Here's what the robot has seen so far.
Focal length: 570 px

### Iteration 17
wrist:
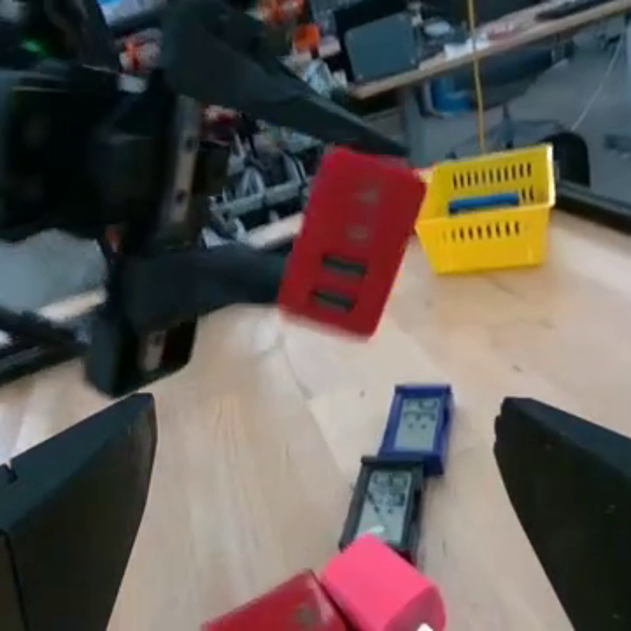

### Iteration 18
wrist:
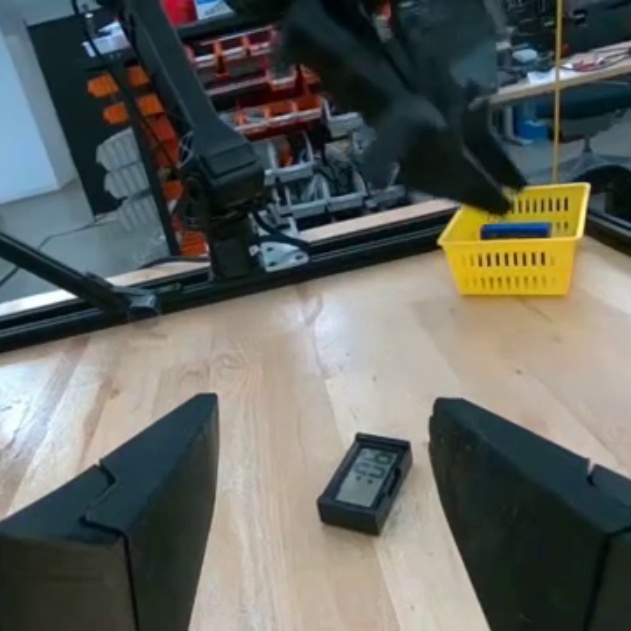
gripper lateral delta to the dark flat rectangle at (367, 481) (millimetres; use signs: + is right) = 45
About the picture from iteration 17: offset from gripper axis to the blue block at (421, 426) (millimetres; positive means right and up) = 78, -116
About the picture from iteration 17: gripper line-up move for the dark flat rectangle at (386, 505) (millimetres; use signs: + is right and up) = 49, -132
